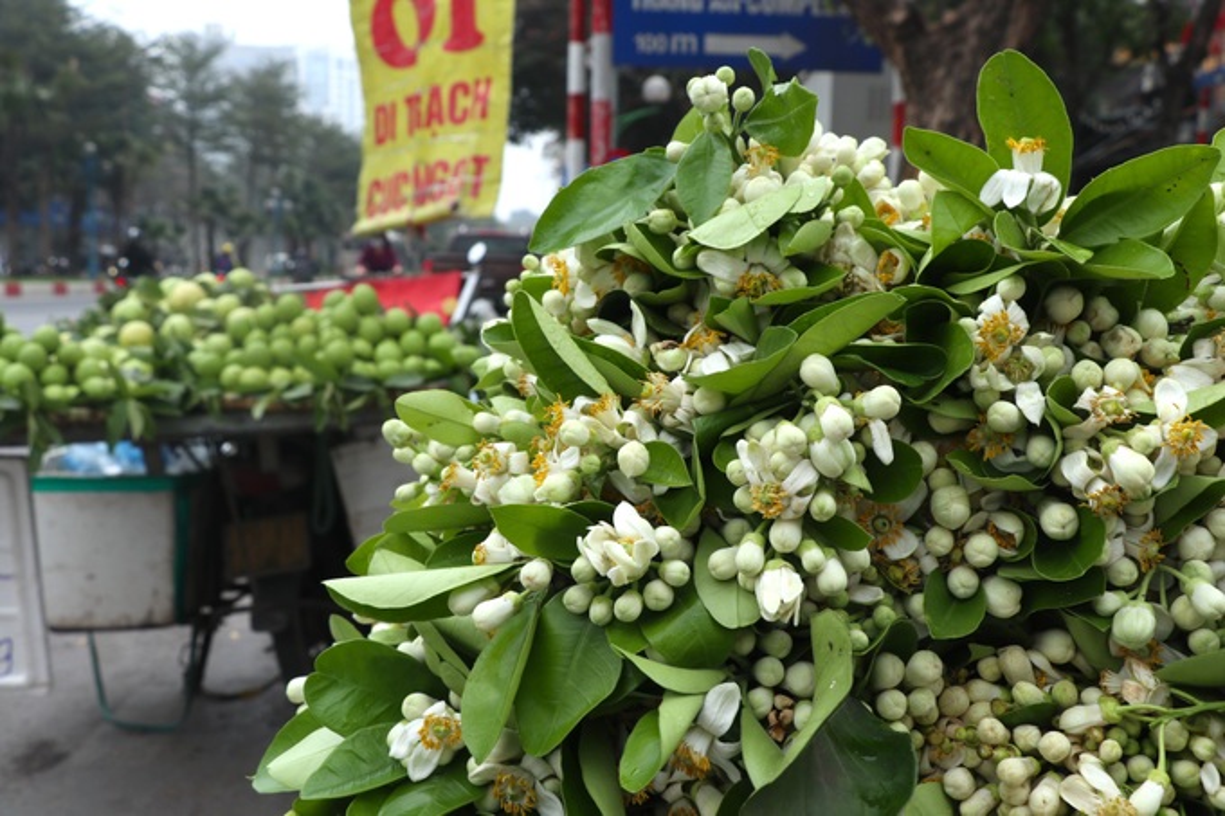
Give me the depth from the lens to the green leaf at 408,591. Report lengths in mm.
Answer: 736 millimetres.
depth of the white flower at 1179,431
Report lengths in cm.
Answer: 71.8 centimetres.
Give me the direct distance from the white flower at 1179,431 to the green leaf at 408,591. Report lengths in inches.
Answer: 13.9 inches.
